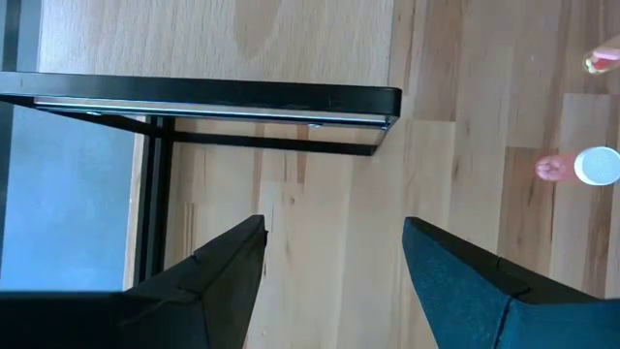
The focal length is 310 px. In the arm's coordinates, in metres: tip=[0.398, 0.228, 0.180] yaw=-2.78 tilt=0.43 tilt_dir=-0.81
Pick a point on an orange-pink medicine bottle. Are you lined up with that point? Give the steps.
Orange-pink medicine bottle: pixel (591, 166)
Spot straight below the gripper: (358, 205)
Error right in the picture ≈ 0.161 m
Error up in the picture ≈ 0.030 m
Picture right, in the arm's axes = (cos(yaw), sin(yaw)) = (cos(-2.78), sin(-2.78)) = (-0.935, -0.354)
Picture up, in the arm's axes = (-sin(yaw), cos(yaw)) = (0.354, -0.935)
Move = error right × picture right + error up × picture up = 0.161 × (-0.935, -0.354) + 0.030 × (0.354, -0.935) = (-0.140, -0.085) m
Target = tip + move = (0.398, 0.228) + (-0.140, -0.085) = (0.258, 0.143) m
Length of the move = √((-0.140)² + (-0.085)²) = 0.164 m
Lined up (within 0.02 m)? 0.164 ≥ 0.02, so no
